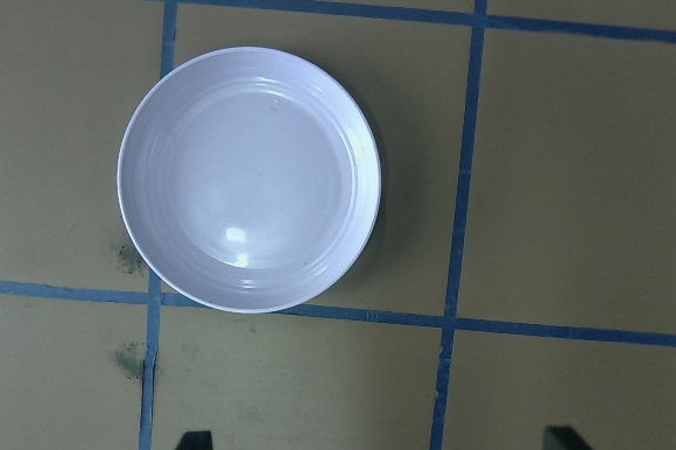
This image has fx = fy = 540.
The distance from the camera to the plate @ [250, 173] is 0.427m.
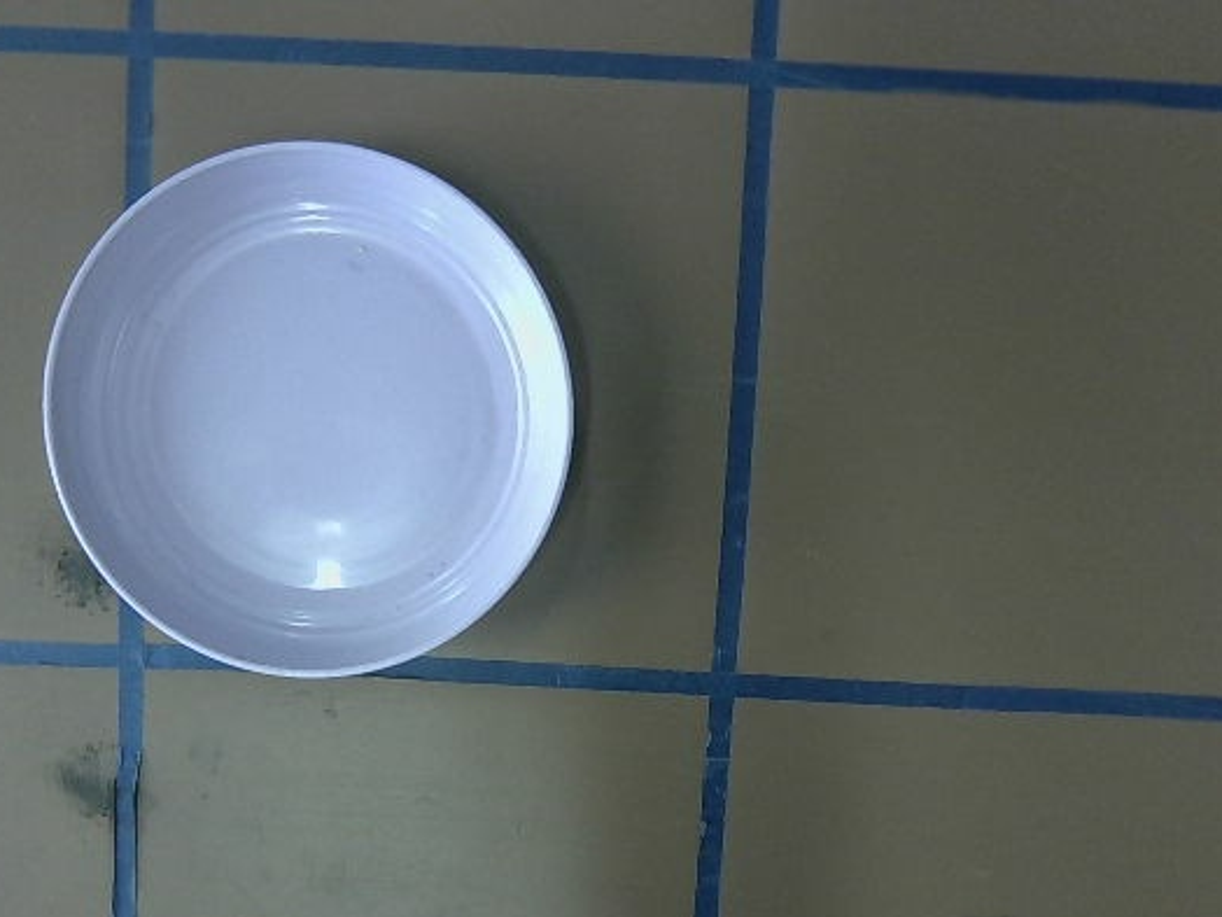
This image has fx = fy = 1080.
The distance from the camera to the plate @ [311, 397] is 0.425m.
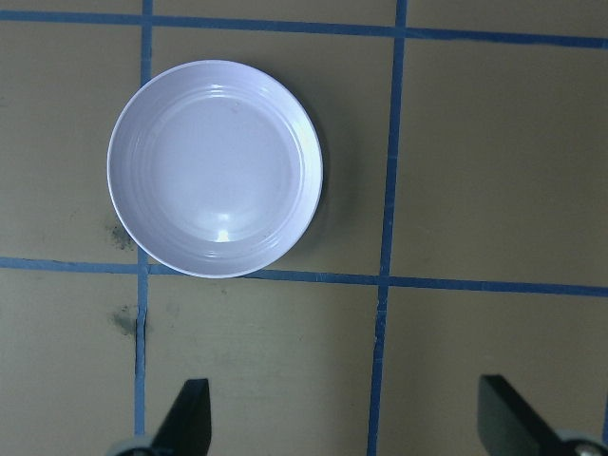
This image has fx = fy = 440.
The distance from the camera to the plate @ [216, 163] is 0.425m.
